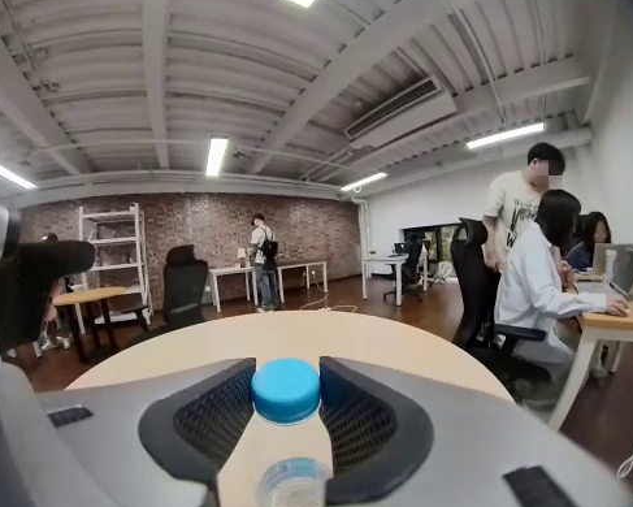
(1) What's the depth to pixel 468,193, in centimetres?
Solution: approximately 390.4cm
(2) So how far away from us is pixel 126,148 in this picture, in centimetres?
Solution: approximately 206.5cm
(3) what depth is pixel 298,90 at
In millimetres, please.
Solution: approximately 2039mm
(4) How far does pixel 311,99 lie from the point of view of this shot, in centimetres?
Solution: approximately 202.4cm
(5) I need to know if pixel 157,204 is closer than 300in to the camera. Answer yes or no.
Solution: yes
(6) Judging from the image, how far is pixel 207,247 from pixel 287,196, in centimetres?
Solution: approximately 233.7cm
